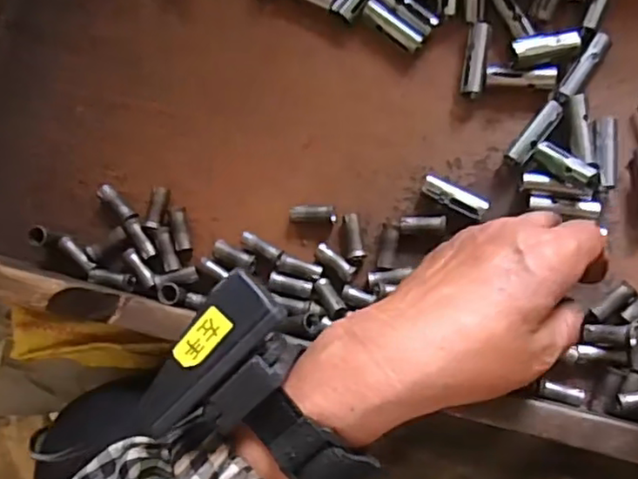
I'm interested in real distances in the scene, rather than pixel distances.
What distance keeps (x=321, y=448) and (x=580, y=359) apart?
167 millimetres

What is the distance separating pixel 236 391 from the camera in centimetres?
23.7

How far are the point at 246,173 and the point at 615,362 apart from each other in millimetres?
230

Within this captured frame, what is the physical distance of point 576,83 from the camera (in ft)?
1.138

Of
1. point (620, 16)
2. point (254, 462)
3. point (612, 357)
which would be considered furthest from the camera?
point (620, 16)

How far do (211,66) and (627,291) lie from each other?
26.6cm

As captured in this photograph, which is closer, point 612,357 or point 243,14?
point 612,357

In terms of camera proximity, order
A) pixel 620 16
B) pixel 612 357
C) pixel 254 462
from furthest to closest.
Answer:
pixel 620 16, pixel 612 357, pixel 254 462

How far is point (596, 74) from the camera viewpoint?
359 millimetres

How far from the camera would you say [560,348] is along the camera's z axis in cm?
27.2

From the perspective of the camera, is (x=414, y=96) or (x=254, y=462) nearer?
(x=254, y=462)

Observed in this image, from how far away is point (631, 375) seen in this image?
321mm

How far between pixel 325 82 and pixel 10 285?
7.85 inches

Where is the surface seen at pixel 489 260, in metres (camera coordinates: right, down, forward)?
(0.072, 0.011, 0.260)

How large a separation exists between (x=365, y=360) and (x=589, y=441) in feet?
0.391

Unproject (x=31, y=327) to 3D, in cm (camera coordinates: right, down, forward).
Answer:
(-17.0, 5.6, 38.2)

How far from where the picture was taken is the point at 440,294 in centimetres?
25.6

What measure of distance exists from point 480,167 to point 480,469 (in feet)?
0.550

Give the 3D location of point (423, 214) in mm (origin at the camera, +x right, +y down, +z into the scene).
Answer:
(60, -11, 357)

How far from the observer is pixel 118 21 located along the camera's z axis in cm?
40.5

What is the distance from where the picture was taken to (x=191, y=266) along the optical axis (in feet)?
1.205

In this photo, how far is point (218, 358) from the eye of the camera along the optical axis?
0.240 metres
